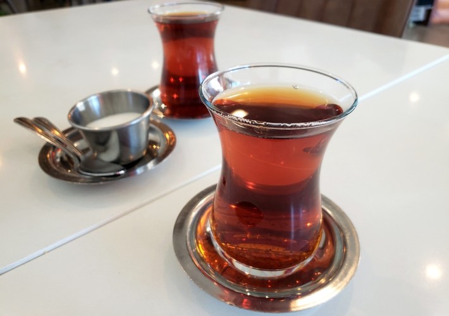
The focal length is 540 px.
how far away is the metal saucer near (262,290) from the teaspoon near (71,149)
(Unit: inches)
6.1 in
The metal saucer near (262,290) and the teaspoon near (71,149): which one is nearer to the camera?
the metal saucer
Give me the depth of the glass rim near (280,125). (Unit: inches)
8.6 in
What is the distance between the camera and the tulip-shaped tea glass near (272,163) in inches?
9.4 in
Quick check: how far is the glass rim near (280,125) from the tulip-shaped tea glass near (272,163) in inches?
1.1 in
